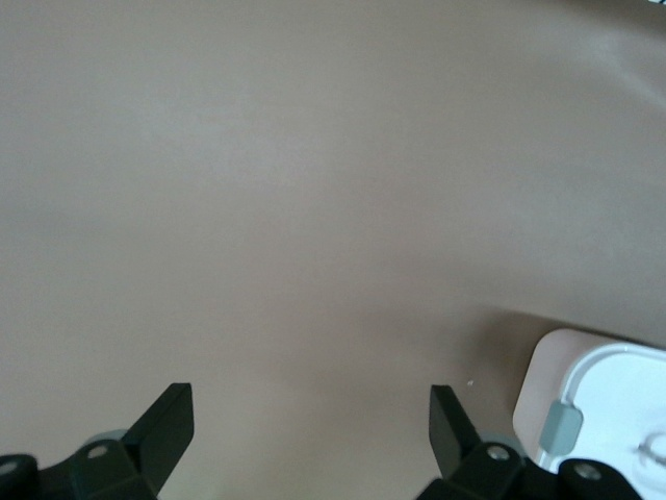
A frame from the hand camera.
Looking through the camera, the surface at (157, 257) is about 61.7 cm away.
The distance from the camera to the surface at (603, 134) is 58.1 cm.
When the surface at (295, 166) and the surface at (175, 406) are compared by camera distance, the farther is the surface at (295, 166).
